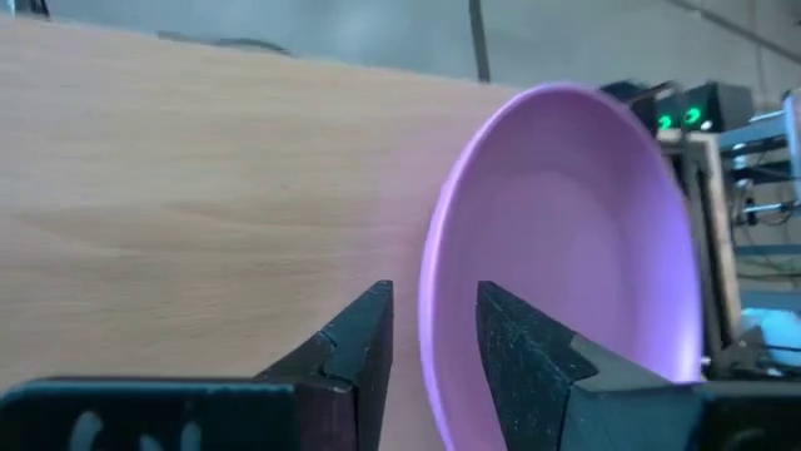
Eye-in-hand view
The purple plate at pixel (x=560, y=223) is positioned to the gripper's right.
